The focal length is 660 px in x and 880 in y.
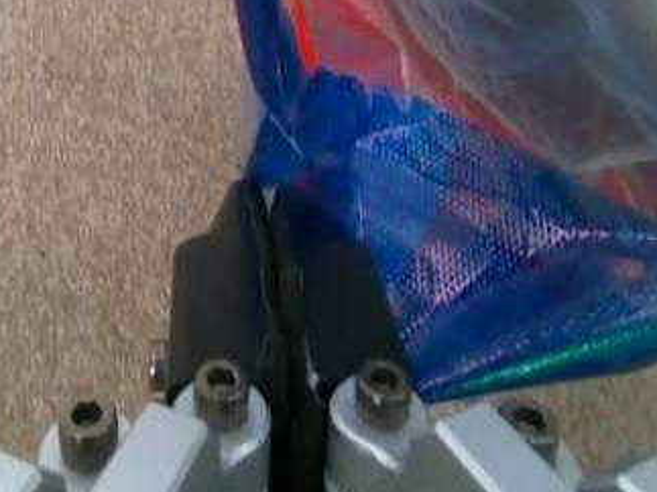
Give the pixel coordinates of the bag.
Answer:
(472, 234)

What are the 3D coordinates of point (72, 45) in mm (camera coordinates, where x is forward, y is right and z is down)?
(327, -134, -79)

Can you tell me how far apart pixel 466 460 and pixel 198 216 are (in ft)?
0.842

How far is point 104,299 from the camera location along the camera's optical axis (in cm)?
29.4

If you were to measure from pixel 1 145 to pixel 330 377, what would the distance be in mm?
266

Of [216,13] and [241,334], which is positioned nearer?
[241,334]

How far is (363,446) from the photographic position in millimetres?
87

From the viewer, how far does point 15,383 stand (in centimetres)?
27.1

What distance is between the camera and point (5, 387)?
26.9 centimetres

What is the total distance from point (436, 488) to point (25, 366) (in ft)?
0.795

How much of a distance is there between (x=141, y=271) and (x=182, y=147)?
54 mm

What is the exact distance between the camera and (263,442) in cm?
8.8

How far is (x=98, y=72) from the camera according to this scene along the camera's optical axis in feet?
1.073

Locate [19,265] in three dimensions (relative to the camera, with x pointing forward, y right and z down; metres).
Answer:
(0.286, -0.142, 0.007)

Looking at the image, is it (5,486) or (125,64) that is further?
(125,64)

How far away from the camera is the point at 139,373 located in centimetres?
28.9

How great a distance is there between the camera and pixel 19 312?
28.0cm

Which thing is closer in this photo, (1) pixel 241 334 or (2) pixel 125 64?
(1) pixel 241 334
